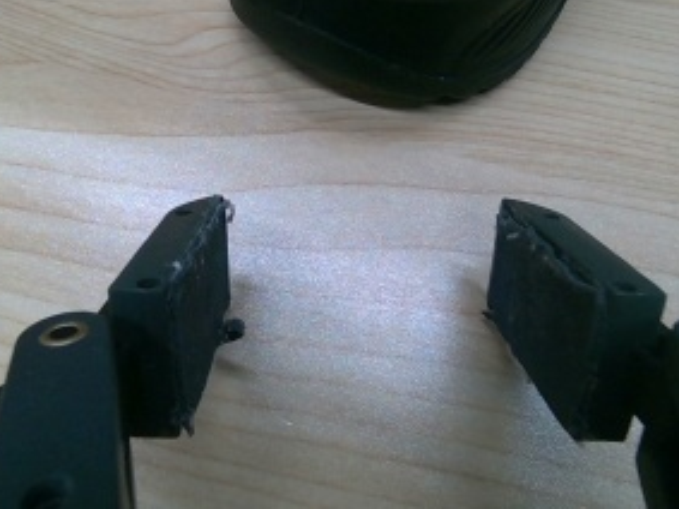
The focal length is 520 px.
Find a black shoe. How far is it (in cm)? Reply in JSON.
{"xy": [413, 15], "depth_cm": 11.3}
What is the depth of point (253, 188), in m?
0.122
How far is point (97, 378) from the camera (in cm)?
5.4
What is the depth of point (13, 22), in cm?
14.9
